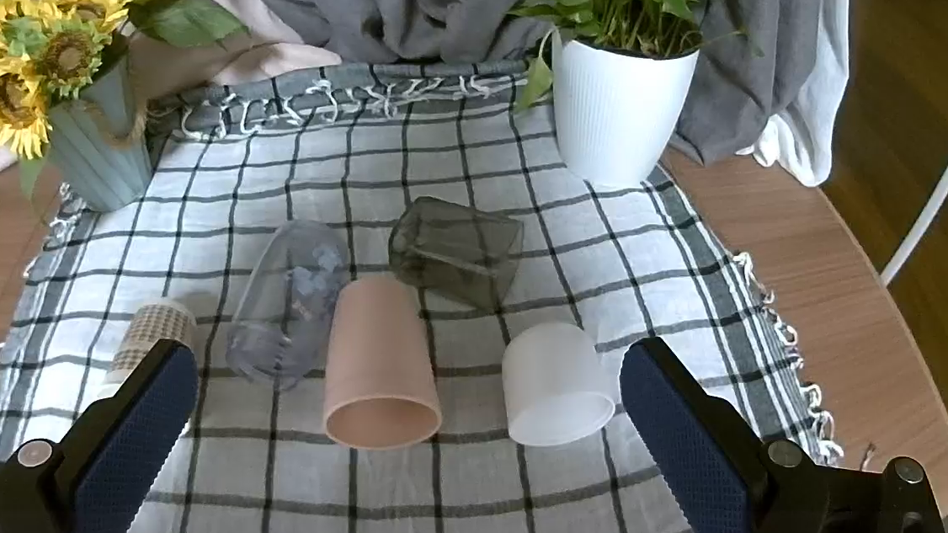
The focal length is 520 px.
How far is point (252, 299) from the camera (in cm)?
35.0
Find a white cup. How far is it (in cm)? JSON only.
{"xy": [557, 392], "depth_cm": 27.8}
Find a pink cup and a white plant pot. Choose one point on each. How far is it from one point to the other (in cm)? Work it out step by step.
Pink cup: at (380, 377), depth: about 29.0 cm
White plant pot: at (618, 107), depth: about 42.3 cm
Gap across the image: about 27.1 cm
Depth gap = 42.3 - 29.0 = 13.3 cm
Total distance = sqrt(gap across the image^2 + depth gap^2) = sqrt(27.1^2 + 13.3^2) = 30.2 cm
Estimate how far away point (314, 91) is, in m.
0.603
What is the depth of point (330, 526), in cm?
28.3
